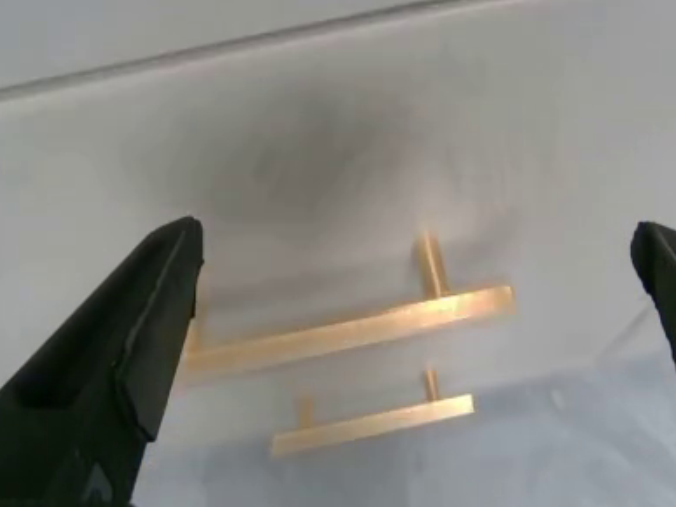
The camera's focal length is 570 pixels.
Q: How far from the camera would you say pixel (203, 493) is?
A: Maybe 25.8 in.
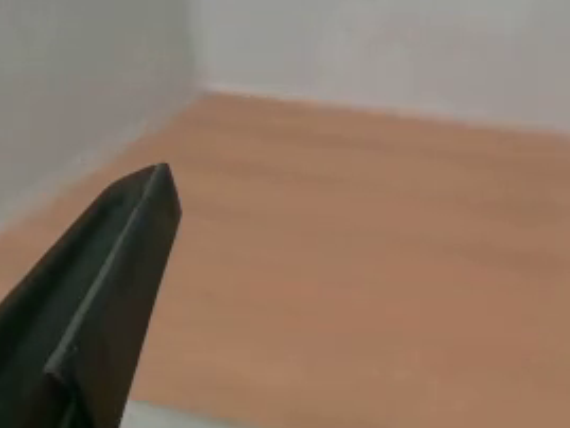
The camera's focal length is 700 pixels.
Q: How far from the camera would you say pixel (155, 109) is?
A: Maybe 38.7 in.
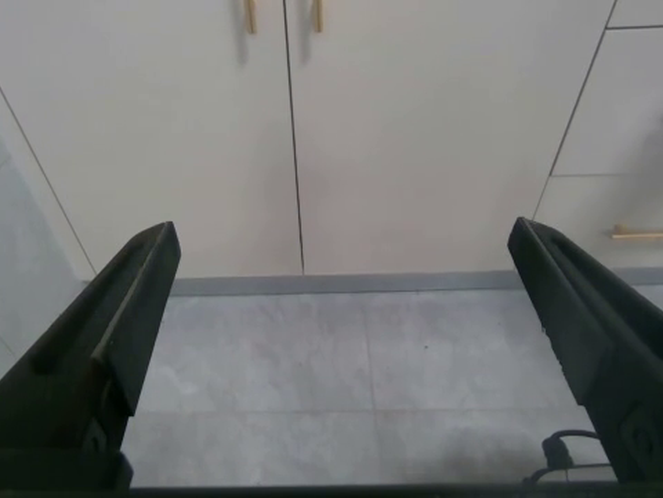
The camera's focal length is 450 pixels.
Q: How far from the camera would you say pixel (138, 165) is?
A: Maybe 27.6 in.
